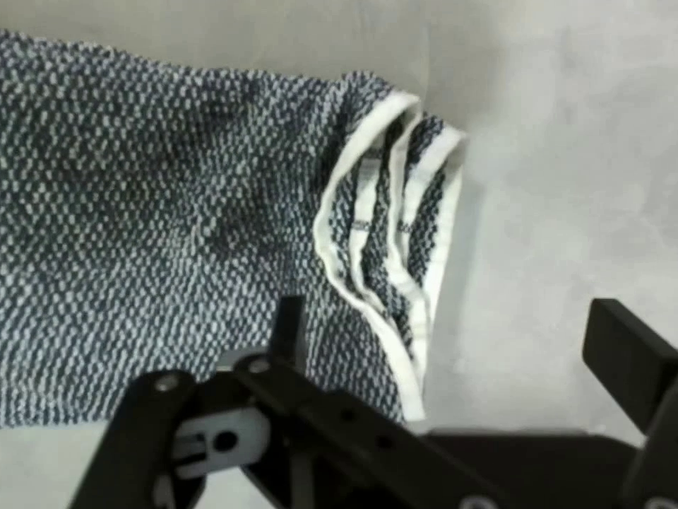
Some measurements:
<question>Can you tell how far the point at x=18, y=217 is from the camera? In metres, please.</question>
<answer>Approximately 0.162 metres.</answer>
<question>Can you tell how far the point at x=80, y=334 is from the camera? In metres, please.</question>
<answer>Approximately 0.177 metres.</answer>
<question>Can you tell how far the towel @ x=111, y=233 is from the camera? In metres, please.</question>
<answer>Approximately 0.175 metres.</answer>
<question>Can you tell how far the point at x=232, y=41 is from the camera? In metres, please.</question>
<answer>Approximately 0.203 metres.</answer>
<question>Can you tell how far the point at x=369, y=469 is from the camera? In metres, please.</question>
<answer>Approximately 0.079 metres.</answer>
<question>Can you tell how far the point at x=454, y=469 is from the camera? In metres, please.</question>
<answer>Approximately 0.075 metres.</answer>
